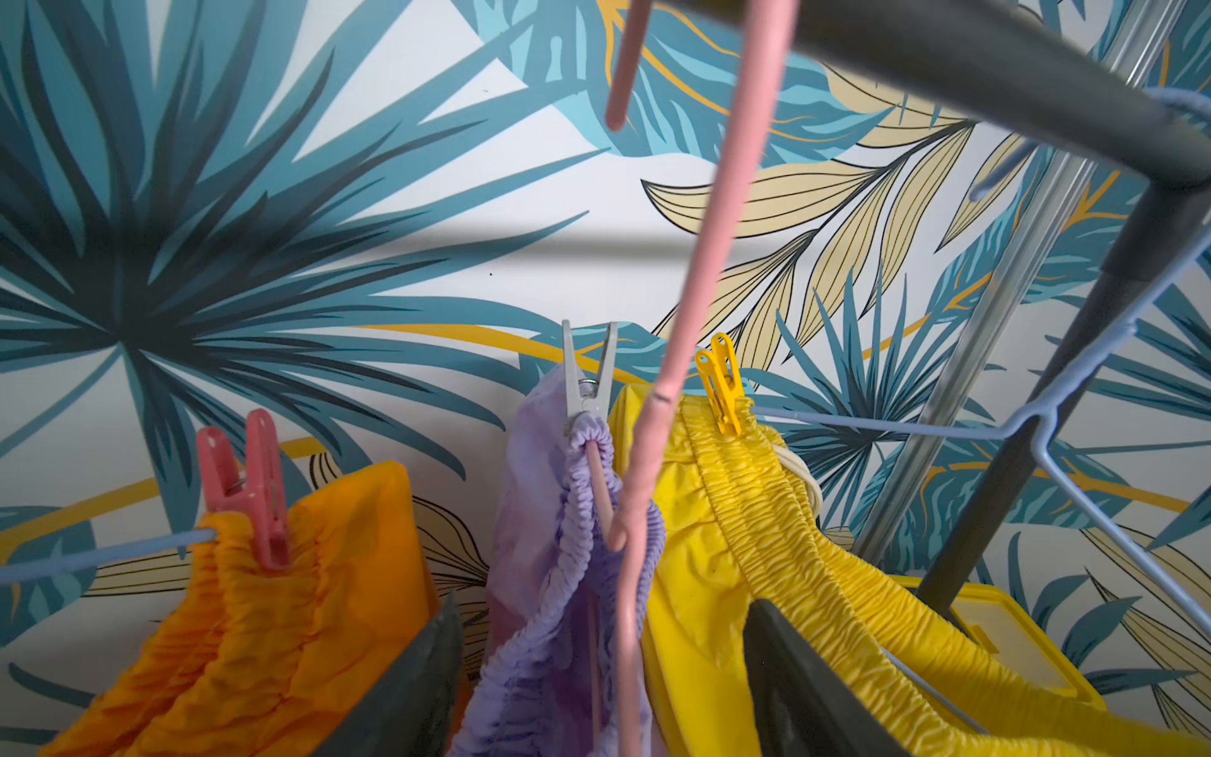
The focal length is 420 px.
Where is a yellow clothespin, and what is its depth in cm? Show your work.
Pixel: (722, 383)
Edges: (711, 341), (737, 436)
Span in the image = sqrt((737 - 711)**2 + (436 - 341)**2) = 98 px
Physical span ~ 5.6 cm
Depth = focal length * physical span / span in the image = 420 * 5.6 / 98 = 24.0 cm
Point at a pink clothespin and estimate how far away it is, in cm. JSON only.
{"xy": [245, 491], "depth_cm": 13.9}
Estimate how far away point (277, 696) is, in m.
0.136
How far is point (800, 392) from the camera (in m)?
0.542
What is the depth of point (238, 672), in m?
0.126
